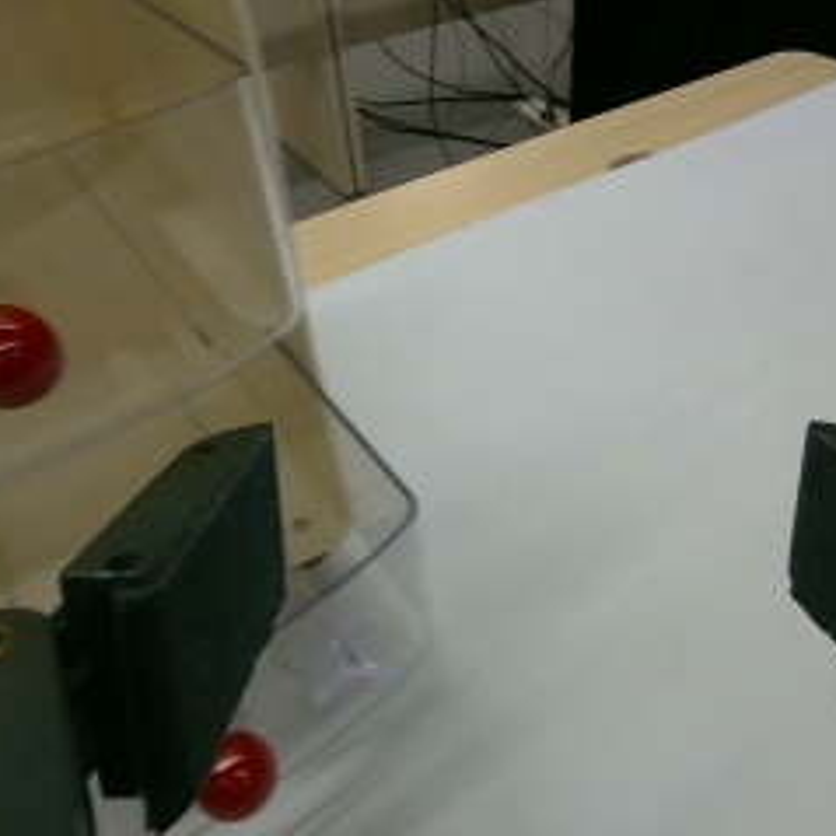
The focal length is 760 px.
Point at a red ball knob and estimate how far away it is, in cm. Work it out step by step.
Location: (5, 355)
Edge pixels: (3, 306), (3, 407)
Span in the image = 407 - 306 = 101 px
Actual span: about 1.7 cm
Distance from the camera = focal length * actual span / span in the image = 760 * 1.7 / 101 = 12.8 cm
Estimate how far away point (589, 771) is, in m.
0.21
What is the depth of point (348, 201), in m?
1.74
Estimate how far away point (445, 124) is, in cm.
196.0
